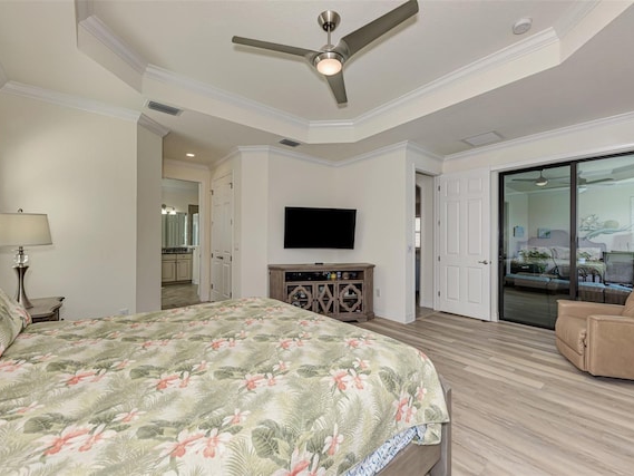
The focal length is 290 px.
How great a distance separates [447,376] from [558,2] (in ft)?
9.89

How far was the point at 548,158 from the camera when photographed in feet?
12.0

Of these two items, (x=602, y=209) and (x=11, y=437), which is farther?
(x=602, y=209)

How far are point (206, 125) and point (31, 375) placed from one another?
3.12 meters

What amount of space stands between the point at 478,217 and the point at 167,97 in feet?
14.2

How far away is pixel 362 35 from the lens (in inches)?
70.7

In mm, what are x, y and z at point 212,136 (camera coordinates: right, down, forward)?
(-1399, -1366, 3948)

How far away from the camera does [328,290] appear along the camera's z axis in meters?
4.24

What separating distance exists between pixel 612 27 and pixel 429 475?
3.00m

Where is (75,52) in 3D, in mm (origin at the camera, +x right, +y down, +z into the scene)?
(-1823, -1401, 2261)

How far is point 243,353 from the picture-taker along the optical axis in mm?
1293

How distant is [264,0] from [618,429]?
3.75 meters

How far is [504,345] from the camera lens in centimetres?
325

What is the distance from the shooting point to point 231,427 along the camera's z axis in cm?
81

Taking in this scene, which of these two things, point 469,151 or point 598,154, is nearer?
point 598,154

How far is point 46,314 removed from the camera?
2.20 metres

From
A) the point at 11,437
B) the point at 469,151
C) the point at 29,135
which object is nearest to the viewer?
the point at 11,437

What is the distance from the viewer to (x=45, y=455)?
69 cm

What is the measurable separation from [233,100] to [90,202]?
187cm

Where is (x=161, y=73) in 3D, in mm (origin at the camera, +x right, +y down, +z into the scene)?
(-1544, -1643, 2939)

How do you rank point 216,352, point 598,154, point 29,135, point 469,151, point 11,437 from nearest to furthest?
point 11,437, point 216,352, point 29,135, point 598,154, point 469,151

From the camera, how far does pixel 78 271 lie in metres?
3.02

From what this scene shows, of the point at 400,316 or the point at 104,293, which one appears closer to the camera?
the point at 104,293
